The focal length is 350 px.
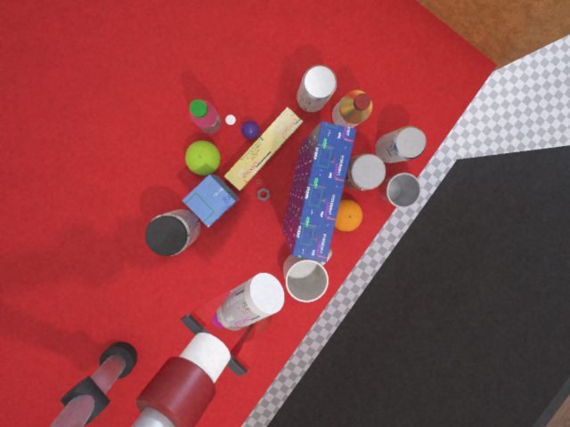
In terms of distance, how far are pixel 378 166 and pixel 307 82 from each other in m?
0.21

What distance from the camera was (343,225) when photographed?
755 mm

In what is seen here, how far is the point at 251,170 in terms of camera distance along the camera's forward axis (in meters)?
0.75

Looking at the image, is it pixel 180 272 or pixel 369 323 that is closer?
pixel 180 272

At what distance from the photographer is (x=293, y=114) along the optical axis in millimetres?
745

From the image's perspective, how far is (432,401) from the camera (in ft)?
2.69

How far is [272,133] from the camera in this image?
0.75 m

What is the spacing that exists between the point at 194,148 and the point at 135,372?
537mm

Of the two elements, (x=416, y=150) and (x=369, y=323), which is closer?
(x=416, y=150)

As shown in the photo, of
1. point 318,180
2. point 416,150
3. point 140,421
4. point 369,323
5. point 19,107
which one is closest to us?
point 140,421

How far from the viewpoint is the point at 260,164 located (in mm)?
750

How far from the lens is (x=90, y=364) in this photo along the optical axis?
2.648ft

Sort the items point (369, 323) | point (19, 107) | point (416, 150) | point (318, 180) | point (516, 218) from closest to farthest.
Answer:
1. point (318, 180)
2. point (416, 150)
3. point (19, 107)
4. point (516, 218)
5. point (369, 323)

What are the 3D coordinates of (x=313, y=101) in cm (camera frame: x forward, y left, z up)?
(68.9, -5.7, 21.9)

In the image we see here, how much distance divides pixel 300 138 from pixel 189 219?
11.95 inches

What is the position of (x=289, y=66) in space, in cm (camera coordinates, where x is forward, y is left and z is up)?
(77.8, -0.9, 32.7)

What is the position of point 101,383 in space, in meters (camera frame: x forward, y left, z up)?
(0.674, 0.352, -0.328)

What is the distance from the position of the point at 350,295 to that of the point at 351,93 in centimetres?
102.1

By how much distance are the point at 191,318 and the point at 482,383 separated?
0.64 metres

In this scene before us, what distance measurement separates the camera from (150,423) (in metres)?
0.37

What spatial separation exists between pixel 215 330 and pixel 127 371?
20.7 centimetres

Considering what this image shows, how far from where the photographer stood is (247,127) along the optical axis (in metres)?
0.75

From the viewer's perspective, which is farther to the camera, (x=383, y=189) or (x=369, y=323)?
(x=369, y=323)
